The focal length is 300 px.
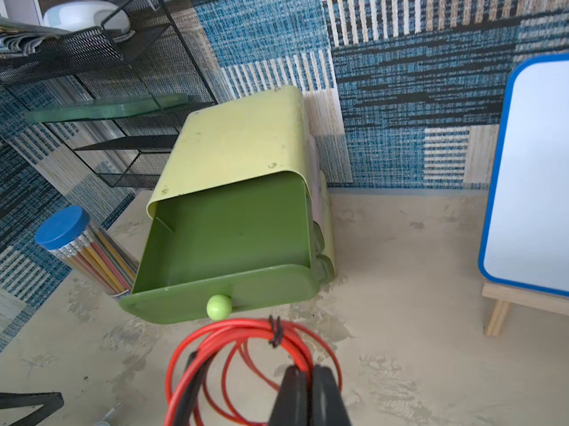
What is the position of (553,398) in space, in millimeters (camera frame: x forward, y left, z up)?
(295, -292, -188)

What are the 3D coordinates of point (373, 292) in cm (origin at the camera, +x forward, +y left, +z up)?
(44.5, -13.8, -11.5)

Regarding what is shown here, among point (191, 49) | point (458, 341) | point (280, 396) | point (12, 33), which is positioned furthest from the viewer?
point (191, 49)

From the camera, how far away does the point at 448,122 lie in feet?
1.554

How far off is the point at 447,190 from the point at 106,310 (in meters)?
0.688

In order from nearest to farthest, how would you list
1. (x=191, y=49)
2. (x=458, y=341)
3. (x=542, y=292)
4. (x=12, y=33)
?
(x=542, y=292) < (x=458, y=341) < (x=12, y=33) < (x=191, y=49)

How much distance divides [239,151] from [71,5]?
319mm

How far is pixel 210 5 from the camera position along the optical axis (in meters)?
0.496

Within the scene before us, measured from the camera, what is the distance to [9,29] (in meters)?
0.386

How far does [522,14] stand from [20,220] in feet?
3.185

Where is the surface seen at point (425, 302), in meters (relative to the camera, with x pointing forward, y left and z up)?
(0.409, -0.203, -0.120)

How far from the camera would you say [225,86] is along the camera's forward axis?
0.595m

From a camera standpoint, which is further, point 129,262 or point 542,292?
point 129,262

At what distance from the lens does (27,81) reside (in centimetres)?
54.7

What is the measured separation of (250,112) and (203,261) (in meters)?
0.205

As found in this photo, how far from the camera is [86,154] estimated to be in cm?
79.1

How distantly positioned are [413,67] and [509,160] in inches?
9.39

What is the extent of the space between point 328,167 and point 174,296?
0.424 metres

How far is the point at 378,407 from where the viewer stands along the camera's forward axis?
1.134ft

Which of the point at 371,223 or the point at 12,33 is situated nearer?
the point at 12,33

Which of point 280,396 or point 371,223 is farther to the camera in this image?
point 371,223

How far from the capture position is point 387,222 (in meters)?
0.522

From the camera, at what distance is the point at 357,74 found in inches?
18.94
